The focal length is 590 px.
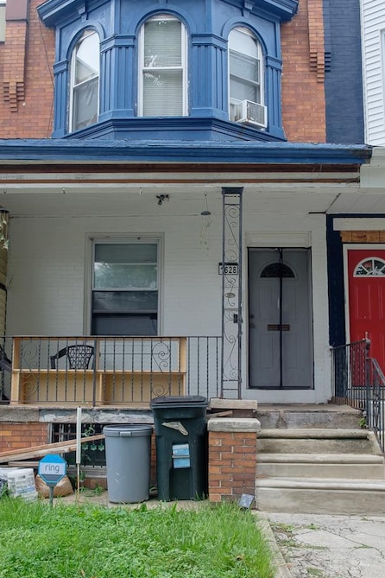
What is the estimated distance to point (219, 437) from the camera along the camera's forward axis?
6102mm

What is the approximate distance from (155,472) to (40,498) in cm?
135

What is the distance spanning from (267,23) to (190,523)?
857cm

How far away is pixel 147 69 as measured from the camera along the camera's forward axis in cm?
966

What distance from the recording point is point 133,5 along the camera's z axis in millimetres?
9816

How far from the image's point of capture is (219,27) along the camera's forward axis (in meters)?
9.74

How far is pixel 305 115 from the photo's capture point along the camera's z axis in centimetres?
1019

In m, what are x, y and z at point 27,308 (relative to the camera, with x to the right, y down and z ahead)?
(-2.53, 0.29, 9.01)

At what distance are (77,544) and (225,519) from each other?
1.33 m

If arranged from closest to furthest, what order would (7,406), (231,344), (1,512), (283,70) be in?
(1,512) < (7,406) < (231,344) < (283,70)

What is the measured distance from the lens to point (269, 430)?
22.9ft

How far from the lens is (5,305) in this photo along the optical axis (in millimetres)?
8964

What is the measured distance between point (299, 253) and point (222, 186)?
247cm

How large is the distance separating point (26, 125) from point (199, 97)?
3.02 metres

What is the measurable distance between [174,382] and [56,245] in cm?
288

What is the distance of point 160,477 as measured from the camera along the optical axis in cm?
620

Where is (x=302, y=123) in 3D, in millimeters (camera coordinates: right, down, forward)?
(1851, -2770, 10146)

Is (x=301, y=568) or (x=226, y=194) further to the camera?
(x=226, y=194)

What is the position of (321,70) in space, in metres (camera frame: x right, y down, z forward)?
(2.20, -3.73, 10.34)

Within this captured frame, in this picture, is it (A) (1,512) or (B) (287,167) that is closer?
(A) (1,512)

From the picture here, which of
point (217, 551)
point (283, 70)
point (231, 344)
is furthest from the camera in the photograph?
point (283, 70)

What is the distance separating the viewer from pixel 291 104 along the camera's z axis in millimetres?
10237
